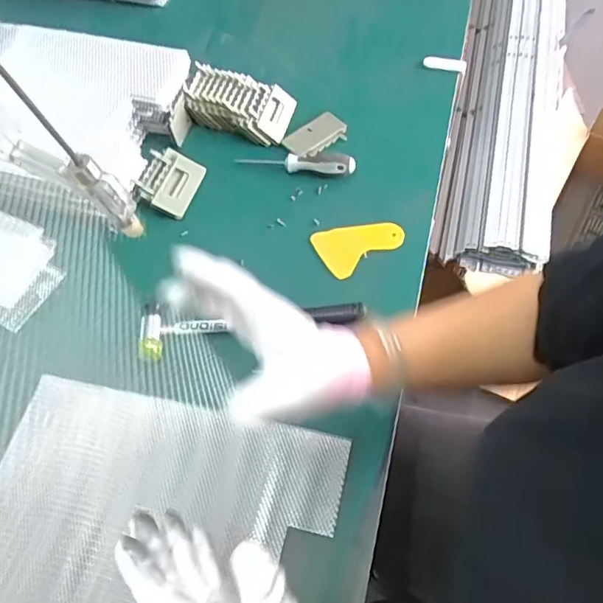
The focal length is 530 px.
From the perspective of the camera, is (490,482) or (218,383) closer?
(490,482)

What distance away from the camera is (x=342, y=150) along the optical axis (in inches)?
28.76

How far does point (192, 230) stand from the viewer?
0.655 meters

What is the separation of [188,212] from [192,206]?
0.011 m

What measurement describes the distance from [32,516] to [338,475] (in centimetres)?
29.1

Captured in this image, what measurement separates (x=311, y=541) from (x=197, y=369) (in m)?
0.199

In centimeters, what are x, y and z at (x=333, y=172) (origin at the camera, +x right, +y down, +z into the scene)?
(4.1, -16.3, 67.7)

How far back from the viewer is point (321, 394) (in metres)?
0.383

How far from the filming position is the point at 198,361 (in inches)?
21.65

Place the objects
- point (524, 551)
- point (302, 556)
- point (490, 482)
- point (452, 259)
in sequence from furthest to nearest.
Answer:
point (452, 259), point (302, 556), point (490, 482), point (524, 551)

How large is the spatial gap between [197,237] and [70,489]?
311 mm

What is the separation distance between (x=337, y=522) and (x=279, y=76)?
1.953ft

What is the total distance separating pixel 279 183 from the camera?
0.682 meters

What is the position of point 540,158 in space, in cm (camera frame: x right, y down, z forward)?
(59.2, -35.5, 132.0)

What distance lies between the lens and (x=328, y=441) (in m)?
0.510

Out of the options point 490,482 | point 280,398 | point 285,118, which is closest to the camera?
point 490,482

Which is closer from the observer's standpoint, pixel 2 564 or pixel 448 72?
pixel 2 564

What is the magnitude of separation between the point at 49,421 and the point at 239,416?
0.916 ft

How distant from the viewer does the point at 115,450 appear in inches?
20.84

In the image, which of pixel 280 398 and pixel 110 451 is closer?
pixel 280 398

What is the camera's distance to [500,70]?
1007 mm

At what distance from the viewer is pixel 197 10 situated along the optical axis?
0.912 m

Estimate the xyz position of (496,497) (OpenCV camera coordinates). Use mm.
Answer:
(118, 119, 323)
